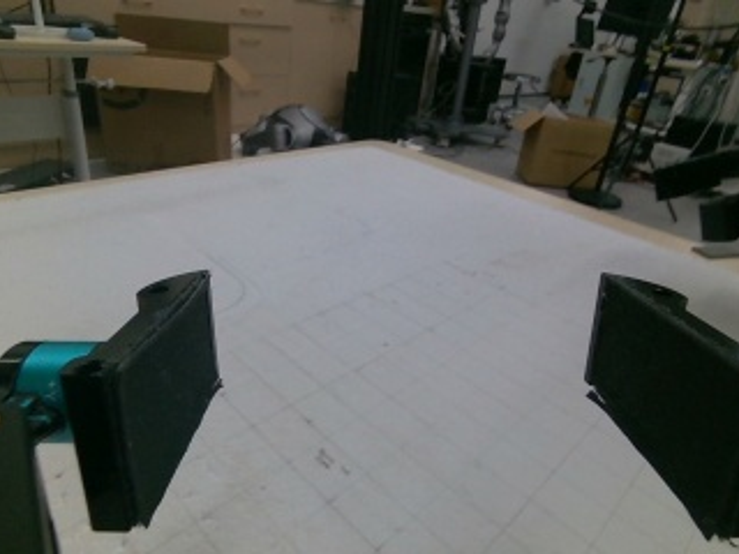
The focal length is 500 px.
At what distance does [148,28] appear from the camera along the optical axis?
2153 millimetres

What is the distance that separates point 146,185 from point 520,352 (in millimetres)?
343

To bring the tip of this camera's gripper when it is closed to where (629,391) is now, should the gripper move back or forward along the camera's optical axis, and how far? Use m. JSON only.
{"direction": "back", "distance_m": 0.026}

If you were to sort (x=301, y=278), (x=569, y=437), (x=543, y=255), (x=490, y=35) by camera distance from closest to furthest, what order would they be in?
(x=569, y=437), (x=301, y=278), (x=543, y=255), (x=490, y=35)

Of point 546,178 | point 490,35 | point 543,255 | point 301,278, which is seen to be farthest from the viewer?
point 490,35

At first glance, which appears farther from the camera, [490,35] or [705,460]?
[490,35]

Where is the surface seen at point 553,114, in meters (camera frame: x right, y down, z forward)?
(0.966, -0.859, 2.669)

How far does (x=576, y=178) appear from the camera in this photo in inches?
106.85

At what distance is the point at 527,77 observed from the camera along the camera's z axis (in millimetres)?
4136

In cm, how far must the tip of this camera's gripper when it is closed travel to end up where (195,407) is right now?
4.8

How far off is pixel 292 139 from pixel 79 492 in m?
2.483

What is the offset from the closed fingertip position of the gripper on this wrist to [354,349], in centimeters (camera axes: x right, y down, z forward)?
(-1.4, 3.0, 14.7)

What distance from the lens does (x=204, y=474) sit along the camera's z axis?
0.600ft

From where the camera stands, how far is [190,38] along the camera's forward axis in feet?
7.253

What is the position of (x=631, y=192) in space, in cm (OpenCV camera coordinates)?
(144.2, -46.5, 279.9)

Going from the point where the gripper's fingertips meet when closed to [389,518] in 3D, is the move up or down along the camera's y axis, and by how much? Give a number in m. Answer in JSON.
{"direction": "down", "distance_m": 0.078}

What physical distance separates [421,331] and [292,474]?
121 millimetres

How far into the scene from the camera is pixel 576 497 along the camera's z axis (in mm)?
195

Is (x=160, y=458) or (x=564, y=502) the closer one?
(x=160, y=458)

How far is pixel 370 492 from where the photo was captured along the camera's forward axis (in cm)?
18.5

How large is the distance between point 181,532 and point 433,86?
398.5 centimetres

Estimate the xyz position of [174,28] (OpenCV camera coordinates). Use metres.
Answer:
(-0.864, -1.098, 2.177)

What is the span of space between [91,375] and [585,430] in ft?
0.725

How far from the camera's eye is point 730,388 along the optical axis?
66mm

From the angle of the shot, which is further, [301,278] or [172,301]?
[301,278]

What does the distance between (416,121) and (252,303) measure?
3546 mm

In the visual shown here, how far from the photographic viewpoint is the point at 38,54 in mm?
1239
